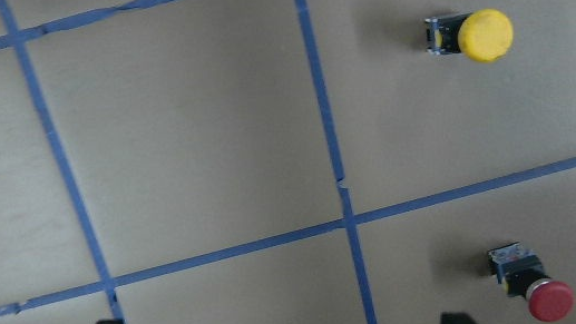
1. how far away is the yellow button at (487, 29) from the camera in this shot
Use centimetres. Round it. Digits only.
37
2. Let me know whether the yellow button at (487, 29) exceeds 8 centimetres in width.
no
